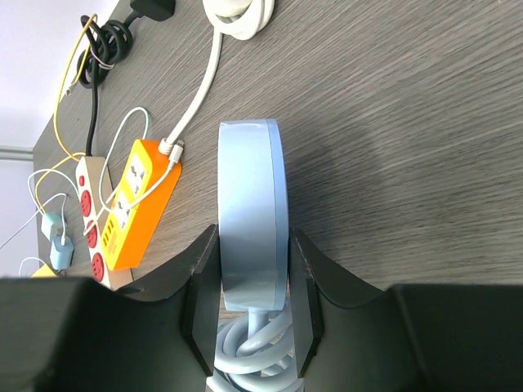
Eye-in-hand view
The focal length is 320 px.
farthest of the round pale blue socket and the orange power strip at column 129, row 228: the orange power strip
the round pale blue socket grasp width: 2.7 cm
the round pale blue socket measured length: 8.5 cm
